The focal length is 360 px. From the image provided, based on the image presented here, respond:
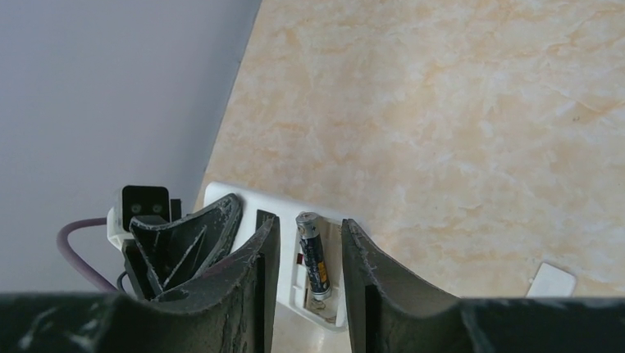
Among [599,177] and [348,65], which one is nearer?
[599,177]

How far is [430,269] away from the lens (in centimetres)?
44.4

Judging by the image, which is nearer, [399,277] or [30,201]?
[399,277]

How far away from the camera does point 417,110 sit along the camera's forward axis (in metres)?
0.500

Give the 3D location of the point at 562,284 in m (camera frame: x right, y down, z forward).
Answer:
(0.272, 0.118, 0.376)

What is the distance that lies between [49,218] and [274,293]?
0.520 metres

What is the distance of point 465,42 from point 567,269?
12.56 inches

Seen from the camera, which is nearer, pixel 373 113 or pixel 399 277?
pixel 399 277

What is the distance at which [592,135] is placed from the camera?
0.395 m

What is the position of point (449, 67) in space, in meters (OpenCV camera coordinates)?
(0.192, -0.153, 0.493)

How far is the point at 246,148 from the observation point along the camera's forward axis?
2.073 ft

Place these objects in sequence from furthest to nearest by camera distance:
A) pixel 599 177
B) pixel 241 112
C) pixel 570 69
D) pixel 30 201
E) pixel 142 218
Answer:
pixel 241 112 > pixel 30 201 > pixel 570 69 > pixel 599 177 > pixel 142 218

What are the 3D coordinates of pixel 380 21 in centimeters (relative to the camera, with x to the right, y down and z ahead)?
(10.9, -24.9, 56.5)

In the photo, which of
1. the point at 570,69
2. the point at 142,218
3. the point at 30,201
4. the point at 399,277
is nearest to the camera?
the point at 399,277

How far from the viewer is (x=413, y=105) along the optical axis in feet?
1.657

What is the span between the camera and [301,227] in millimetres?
162

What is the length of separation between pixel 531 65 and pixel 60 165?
654 mm

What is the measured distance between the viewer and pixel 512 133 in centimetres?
43.6

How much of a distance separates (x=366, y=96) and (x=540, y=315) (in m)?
0.533

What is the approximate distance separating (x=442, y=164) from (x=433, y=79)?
12.6 cm

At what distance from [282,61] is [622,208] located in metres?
0.530

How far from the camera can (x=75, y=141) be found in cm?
51.9

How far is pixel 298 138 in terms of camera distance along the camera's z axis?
0.584 metres
